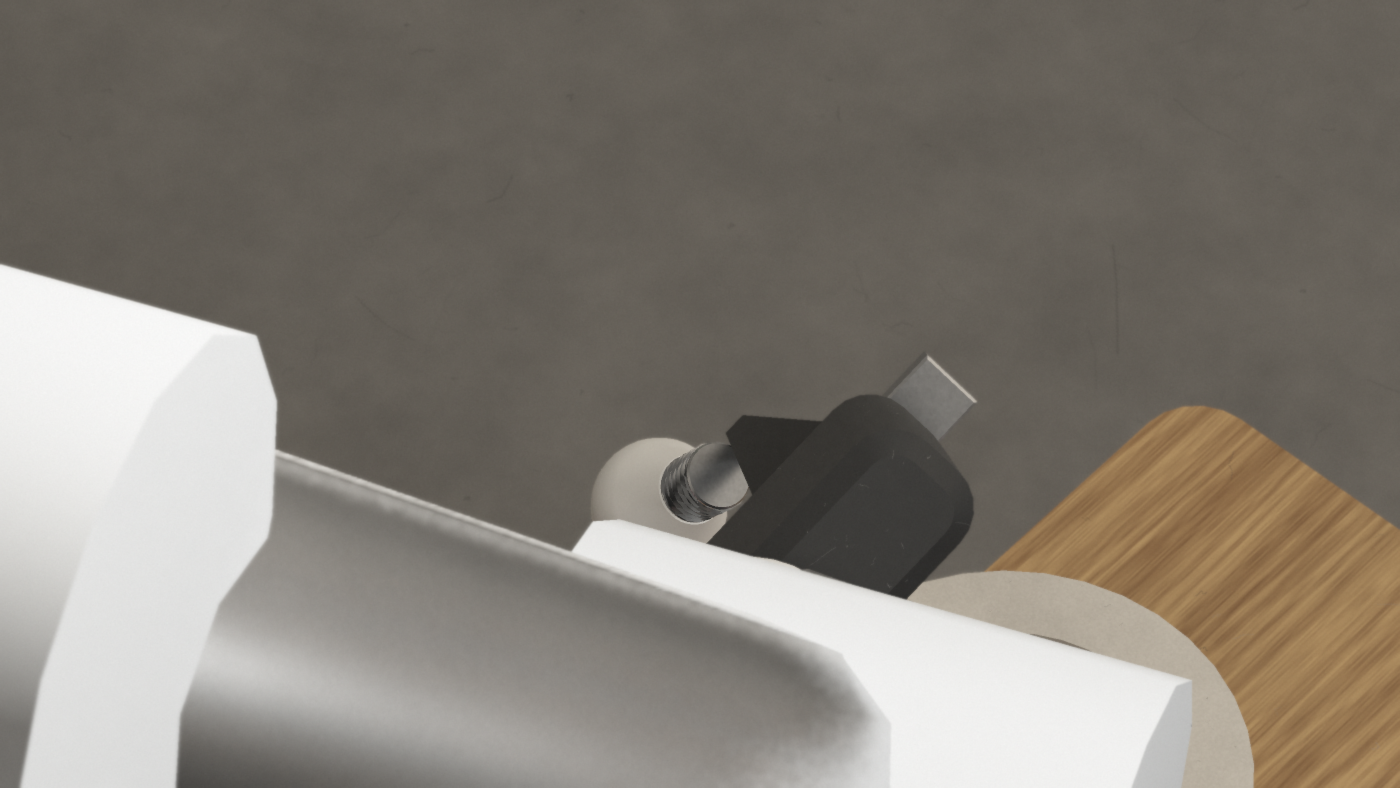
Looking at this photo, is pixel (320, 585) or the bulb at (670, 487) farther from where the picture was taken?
the bulb at (670, 487)

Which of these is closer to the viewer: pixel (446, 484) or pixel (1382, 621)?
pixel (1382, 621)

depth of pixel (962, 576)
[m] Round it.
1.5 m

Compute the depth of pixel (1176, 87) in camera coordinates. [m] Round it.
2.6 m

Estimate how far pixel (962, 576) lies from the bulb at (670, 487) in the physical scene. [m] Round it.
0.3 m

